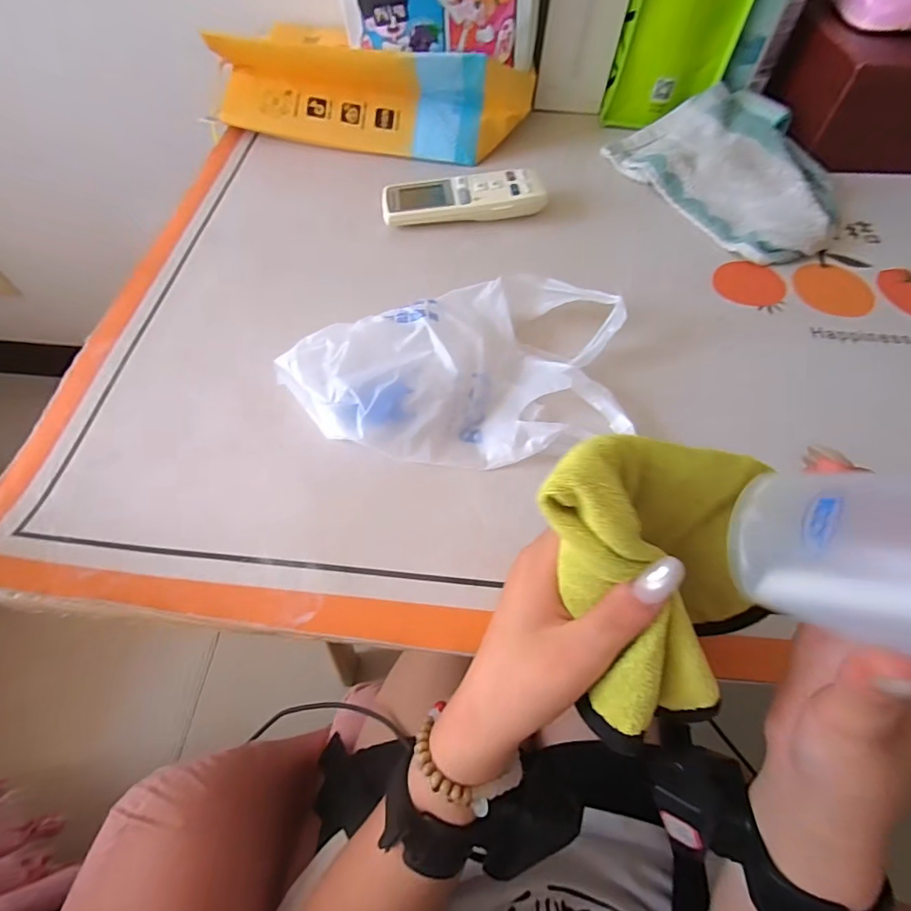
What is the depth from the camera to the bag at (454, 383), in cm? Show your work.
Edges: (289, 391), (626, 307)
Actual span parallel to the image plane ≈ 24.8 cm
Apparent span = √((626 − 289)² + (391 − 307)²) = 347 px
Focal length ≈ 470 px
Depth = focal length × actual span ÷ apparent span = 470 × 24.8 ÷ 347 = 33.6 cm
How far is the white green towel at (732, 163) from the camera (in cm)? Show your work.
Edges: (655, 120), (827, 246)
Actual span parallel to the image plane ≈ 21.0 cm
Apparent span = √((827 − 655)² + (246 − 120)²) = 213 px
Depth = focal length × actual span ÷ apparent span = 470 × 21.0 ÷ 213 = 46.3 cm
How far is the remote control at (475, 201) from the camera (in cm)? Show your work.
Edges: (381, 211), (546, 191)
Actual span parallel to the image plane ≈ 15.6 cm
Apparent span = √((546 − 381)² + (211 − 191)²) = 166 px
Depth = focal length × actual span ÷ apparent span = 470 × 15.6 ÷ 166 = 44.2 cm
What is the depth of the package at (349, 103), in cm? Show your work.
Edges: (202, 40), (534, 94)
Actual span parallel to the image plane ≈ 34.9 cm
Apparent span = √((534 − 202)² + (94 − 40)²) = 336 px
Depth = focal length × actual span ÷ apparent span = 470 × 34.9 ÷ 336 = 48.8 cm
